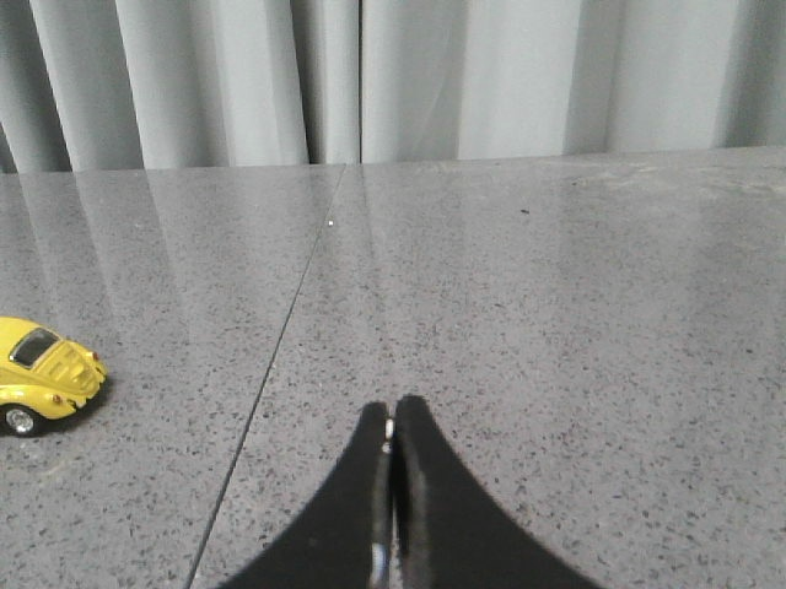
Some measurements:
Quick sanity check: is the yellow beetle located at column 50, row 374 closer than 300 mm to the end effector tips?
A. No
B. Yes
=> B
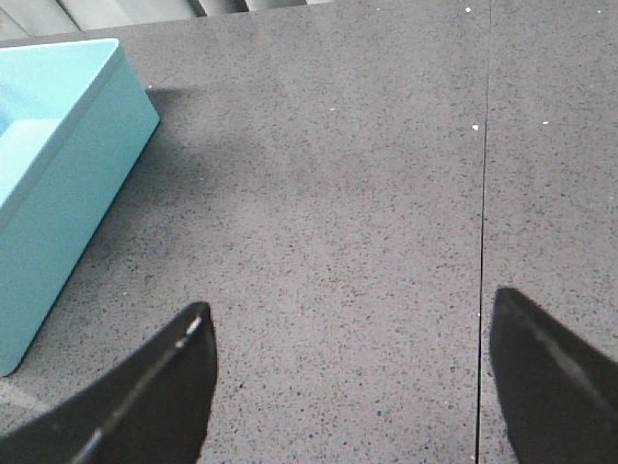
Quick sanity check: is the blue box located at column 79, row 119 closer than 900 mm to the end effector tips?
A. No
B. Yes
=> B
